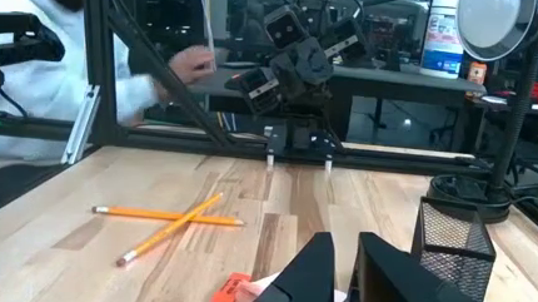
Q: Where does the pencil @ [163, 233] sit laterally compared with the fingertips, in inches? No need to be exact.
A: Best guess: 7 inches left.
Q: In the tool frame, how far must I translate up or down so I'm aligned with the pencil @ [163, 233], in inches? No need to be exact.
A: Go 6 inches down.
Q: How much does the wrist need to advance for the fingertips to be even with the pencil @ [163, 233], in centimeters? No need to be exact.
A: Close to 30 centimeters.
